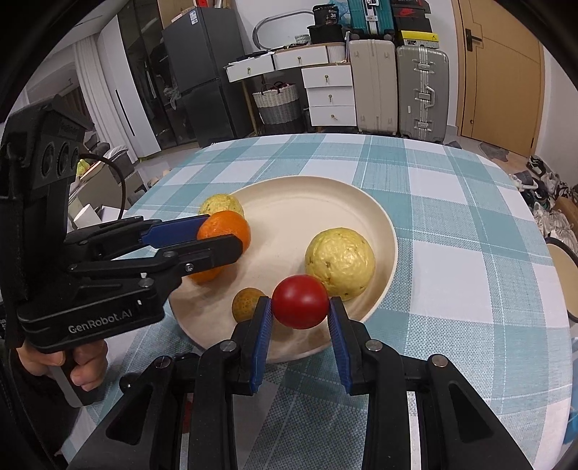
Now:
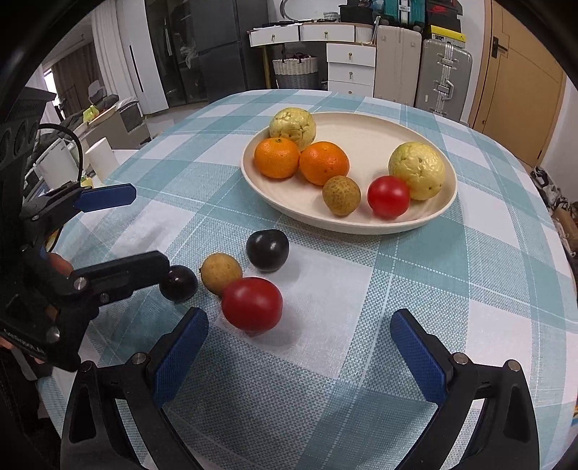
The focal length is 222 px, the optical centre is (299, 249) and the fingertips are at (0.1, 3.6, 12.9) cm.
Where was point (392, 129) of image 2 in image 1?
[334, 189]
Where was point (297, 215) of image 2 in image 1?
[200, 341]
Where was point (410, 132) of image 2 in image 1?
[352, 191]
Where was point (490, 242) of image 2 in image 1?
[443, 330]
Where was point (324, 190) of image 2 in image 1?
[232, 306]
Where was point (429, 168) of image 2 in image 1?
[339, 274]
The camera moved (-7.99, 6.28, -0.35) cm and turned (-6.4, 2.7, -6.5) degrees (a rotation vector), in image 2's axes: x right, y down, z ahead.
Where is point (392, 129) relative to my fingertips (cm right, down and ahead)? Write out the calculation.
Same point in image 1: (334, 189)
Lens distortion: too large to triangulate
Depth by eye ≈ 23.1 cm
Right of the camera ≈ 11.6 cm
Down from the camera ≈ -15.1 cm
Offset = (right, down, depth) - fingertips = (11.6, -15.1, 23.1) - (0.1, 3.6, 12.9) = (11.5, -18.7, 10.2) cm
Would the fingertips close on that exact spot? no
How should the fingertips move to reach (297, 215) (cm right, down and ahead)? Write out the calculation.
Same point in image 1: (200, 341)
Lens distortion: too large to triangulate
Depth by eye ≈ 14.0 cm
Right of the camera = (x - centre x) × depth / focal length = (297 - 299) × 14.0 / 222 = -0.1 cm
Down from the camera = (y - centre y) × depth / focal length = (215 - 249) × 14.0 / 222 = -2.1 cm
Offset = (right, down, depth) - fingertips = (-0.1, -2.1, 14.0) - (0.1, 3.6, 12.9) = (-0.2, -5.7, 1.1) cm
Would the fingertips close on that exact spot? no
